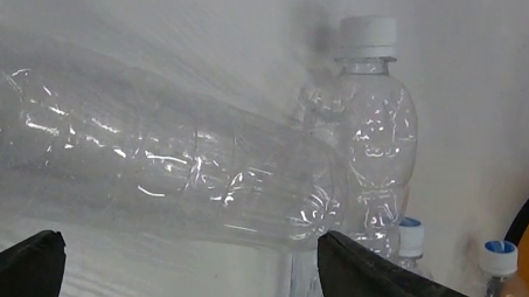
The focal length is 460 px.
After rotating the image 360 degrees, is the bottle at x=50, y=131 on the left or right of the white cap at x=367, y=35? left
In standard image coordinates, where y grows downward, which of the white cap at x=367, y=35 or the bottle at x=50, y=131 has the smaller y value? the white cap
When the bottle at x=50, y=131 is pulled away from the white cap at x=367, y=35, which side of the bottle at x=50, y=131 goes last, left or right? right
